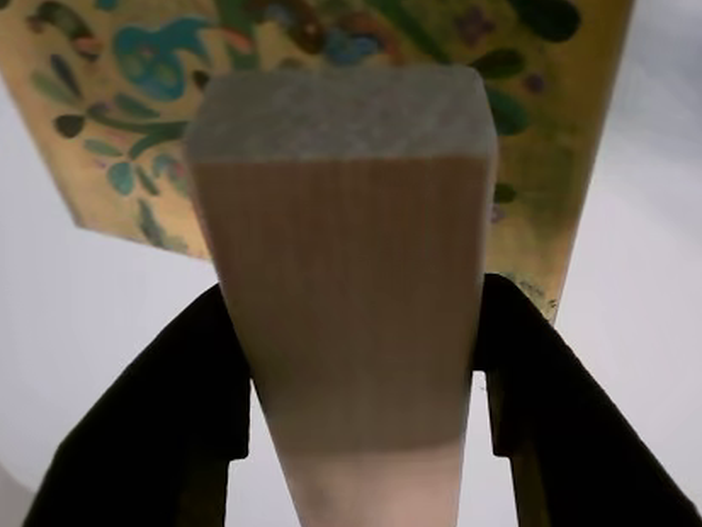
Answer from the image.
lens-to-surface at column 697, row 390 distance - 241 mm
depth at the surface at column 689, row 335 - 231 mm
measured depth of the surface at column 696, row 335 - 230 mm
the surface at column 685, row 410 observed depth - 249 mm
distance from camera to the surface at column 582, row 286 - 237 mm
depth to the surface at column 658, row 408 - 254 mm
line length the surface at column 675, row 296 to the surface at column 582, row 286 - 25 mm
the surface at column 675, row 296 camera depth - 225 mm
